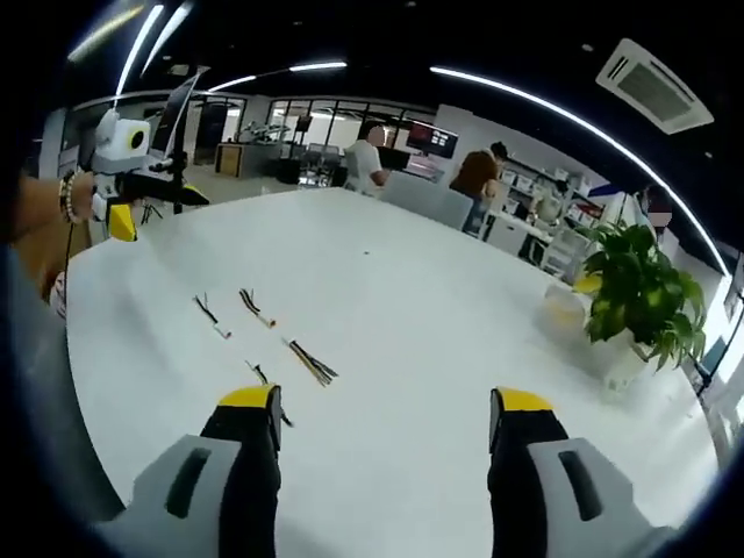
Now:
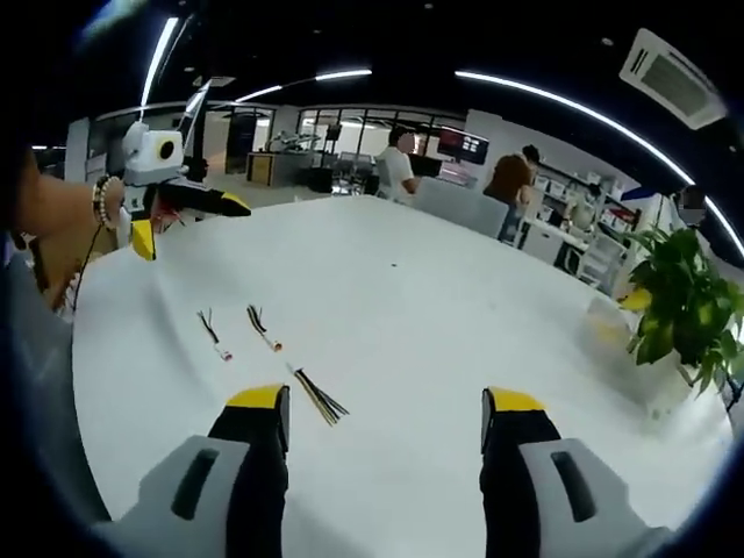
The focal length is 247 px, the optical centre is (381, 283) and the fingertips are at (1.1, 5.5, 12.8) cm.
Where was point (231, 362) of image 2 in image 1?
[231, 339]
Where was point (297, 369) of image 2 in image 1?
[291, 341]
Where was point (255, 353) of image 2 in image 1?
[251, 331]
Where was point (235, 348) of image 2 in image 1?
[233, 327]
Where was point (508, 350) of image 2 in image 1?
[473, 329]
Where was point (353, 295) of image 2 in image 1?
[333, 281]
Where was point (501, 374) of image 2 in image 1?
[472, 356]
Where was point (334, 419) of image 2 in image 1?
[327, 380]
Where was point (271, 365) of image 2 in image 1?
[267, 341]
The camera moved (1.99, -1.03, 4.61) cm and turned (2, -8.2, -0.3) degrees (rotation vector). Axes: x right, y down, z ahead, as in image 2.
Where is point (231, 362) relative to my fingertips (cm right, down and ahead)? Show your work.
Match in image 1: (231, 339)
Lens distortion: large, but it has little effect on this depth
With the camera's turn undone = (231, 339) rotated by (-2, 8.2, 0.3) degrees = (275, 343)
Shift in x = 275 - 231 = 44 px
Pixels from centre = 275 - 381 = -106 px
Depth = (focal length · move right - pixels from centre · move ahead) / shift = (247 · 1.99 - (-106) · 4.61) / 44 = (491.53 - (-488.66)) / 44 = 980.19 / 44 = 22.3 cm
Right of the camera ≈ -16.3 cm
Down from the camera ≈ 8.6 cm
From the fingertips = (right, down, depth) - fingertips = (-16.3, 8.6, 22.3) - (1.1, 5.5, 12.8) = (-17.4, 3.1, 9.5) cm
Would closing now pinch that exact spot? no
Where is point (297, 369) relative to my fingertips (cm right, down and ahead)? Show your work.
Match in image 1: (291, 341)
Lens distortion: small
With the camera's turn undone = (291, 341) rotated by (-2, 8.2, 0.3) degrees = (328, 347)
Shift in x = 328 - 297 = 31 px
Pixels from centre = 328 - 381 = -53 px
Depth = (focal length · move right - pixels from centre · move ahead) / shift = (247 · 1.99 - (-53) · 4.61) / 31 = (491.53 - (-244.33)) / 31 = 735.86 / 31 = 23.7 cm
Right of the camera ≈ -8.7 cm
Down from the camera ≈ 9.0 cm
From the fingertips = (right, down, depth) - fingertips = (-8.7, 9.0, 23.7) - (1.1, 5.5, 12.8) = (-9.8, 3.5, 10.9) cm
Would closing now pinch that exact spot? no
